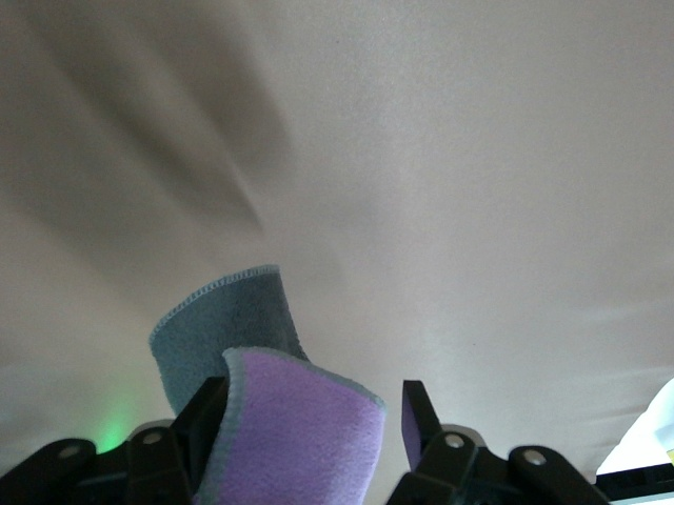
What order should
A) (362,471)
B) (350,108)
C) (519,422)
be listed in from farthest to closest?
(519,422) → (350,108) → (362,471)

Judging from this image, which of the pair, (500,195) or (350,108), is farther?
(500,195)

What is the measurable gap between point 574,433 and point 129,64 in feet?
3.02

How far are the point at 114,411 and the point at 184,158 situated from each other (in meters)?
0.40

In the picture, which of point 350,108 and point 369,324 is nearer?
point 350,108

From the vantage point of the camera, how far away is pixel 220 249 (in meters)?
0.35

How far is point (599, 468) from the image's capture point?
99.0 centimetres

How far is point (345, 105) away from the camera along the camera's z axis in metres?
0.27

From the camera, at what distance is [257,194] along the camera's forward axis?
0.31m

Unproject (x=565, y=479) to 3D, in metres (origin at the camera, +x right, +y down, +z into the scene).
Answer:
(0.053, 0.052, 0.095)

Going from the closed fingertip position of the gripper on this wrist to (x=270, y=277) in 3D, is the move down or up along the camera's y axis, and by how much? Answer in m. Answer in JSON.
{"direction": "up", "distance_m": 0.052}

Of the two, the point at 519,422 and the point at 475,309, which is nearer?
the point at 475,309

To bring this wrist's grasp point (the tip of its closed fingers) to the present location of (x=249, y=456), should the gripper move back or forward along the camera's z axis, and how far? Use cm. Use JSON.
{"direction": "back", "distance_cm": 3.4}

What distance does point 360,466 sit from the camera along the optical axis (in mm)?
147

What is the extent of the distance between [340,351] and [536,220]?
0.25m

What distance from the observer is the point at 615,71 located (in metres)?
0.27

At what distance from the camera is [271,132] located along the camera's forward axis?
0.27 meters

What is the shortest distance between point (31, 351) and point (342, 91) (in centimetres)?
40.9

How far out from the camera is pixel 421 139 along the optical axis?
0.29m

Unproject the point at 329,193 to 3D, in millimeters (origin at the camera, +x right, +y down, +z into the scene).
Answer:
(-9, -49, 315)

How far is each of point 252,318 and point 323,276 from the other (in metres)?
0.19

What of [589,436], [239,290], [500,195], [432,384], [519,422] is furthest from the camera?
[589,436]

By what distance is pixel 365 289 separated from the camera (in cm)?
40.0

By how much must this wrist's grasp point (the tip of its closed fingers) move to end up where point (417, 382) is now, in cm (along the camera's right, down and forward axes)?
(3.9, -1.6, -1.3)

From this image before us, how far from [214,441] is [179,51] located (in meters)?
0.21

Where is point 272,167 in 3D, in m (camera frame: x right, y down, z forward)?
(-0.049, -0.064, 0.294)

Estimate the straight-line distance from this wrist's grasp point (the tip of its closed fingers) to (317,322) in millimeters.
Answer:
265
